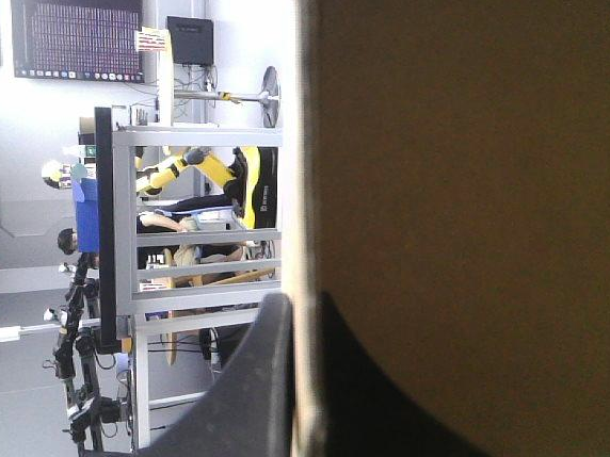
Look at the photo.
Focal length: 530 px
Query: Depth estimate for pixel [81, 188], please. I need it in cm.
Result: About 193.2 cm from the camera.
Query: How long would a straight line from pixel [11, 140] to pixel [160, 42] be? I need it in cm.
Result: Roughly 276.2 cm in a straight line.
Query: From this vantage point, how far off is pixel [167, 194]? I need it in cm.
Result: 485.1 cm or so.
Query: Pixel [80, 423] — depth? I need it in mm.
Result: Around 1883 mm.
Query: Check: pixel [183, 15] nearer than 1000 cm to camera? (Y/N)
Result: Y
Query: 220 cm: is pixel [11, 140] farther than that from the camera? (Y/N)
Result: Y
